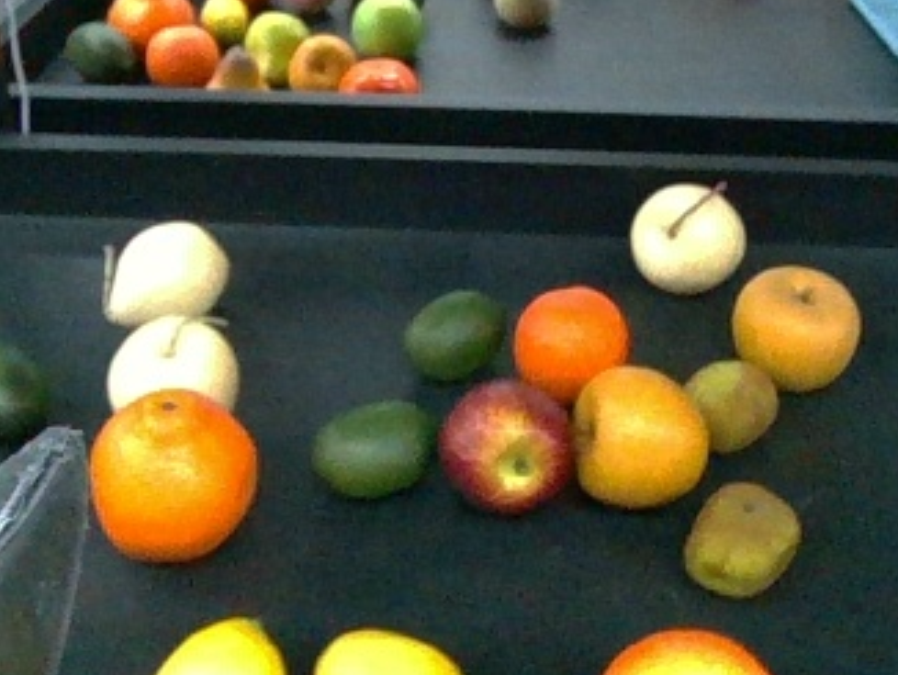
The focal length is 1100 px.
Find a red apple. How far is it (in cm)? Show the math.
Pixel: (505, 433)
Edge pixels: (505, 378), (505, 513)
Size in pixels = 513 - 378 = 135 px
Physical size: about 7.9 cm
Depth = focal length * physical size / size in pixels = 1100 * 7.9 / 135 = 64.4 cm
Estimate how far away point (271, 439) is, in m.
0.725
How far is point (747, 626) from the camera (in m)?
0.587
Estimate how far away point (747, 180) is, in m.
0.897
